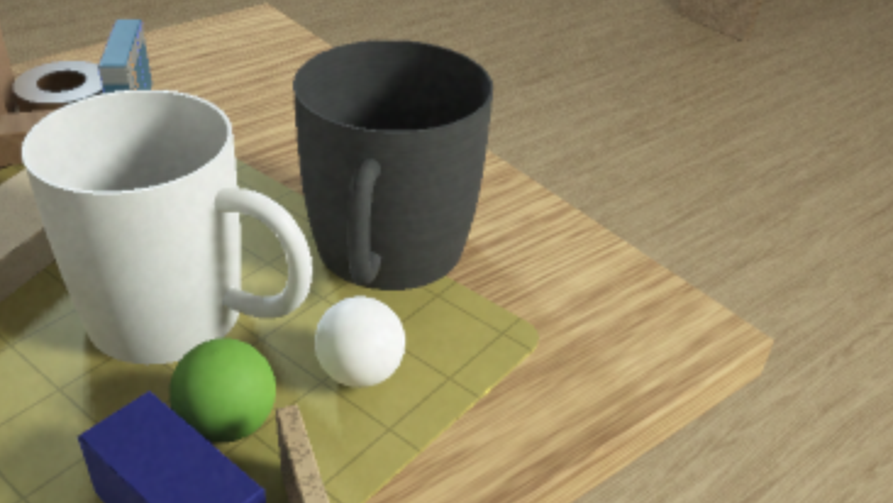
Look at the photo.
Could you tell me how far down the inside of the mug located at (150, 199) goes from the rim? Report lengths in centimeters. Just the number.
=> 9.2
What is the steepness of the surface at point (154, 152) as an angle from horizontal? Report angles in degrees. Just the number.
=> 88
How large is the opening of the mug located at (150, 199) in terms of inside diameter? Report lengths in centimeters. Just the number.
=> 8.2
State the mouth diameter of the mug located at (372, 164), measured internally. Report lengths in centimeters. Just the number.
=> 9.2
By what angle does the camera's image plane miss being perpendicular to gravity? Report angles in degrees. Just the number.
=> 52
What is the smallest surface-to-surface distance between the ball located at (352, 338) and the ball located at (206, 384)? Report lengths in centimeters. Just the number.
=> 2.2
